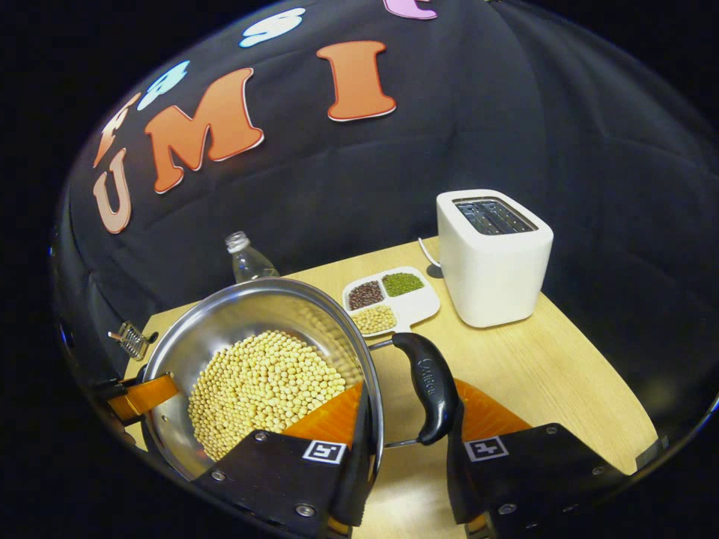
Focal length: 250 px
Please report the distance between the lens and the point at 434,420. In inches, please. approximately 3.4 inches
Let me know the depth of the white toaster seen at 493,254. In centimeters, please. approximately 22.7 centimeters
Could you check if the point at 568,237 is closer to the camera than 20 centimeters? no
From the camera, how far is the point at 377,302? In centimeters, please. approximately 40.6 centimeters
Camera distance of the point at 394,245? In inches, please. approximately 25.7 inches
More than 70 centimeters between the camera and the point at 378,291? no
